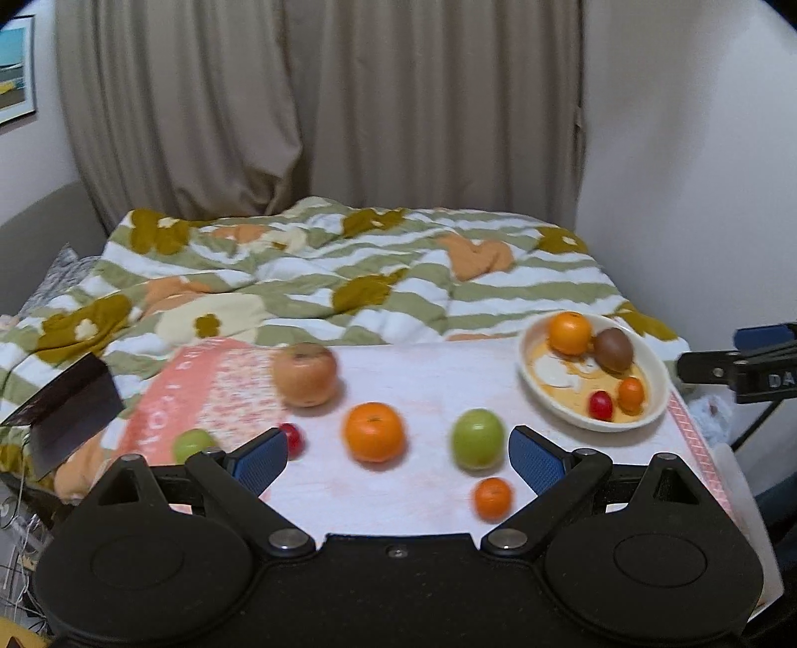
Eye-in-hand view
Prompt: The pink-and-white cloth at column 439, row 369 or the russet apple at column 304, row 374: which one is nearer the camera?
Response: The russet apple.

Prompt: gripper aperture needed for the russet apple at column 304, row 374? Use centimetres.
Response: 6.8 centimetres.

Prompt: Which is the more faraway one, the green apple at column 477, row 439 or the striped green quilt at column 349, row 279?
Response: The striped green quilt.

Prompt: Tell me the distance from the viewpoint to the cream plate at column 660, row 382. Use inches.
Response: 14.4 inches.

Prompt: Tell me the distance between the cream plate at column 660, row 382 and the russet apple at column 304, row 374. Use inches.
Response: 15.9 inches.

